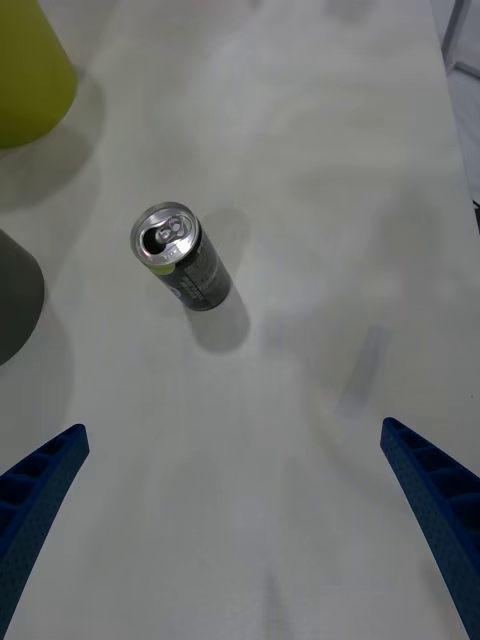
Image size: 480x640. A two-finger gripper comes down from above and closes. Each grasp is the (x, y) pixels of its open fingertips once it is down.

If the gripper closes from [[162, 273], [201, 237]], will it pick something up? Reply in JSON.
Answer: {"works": false, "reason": "too_narrow"}

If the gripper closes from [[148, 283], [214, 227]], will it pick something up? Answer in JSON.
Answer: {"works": true}

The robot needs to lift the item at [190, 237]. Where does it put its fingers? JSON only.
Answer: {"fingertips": [[141, 281], [215, 223]]}

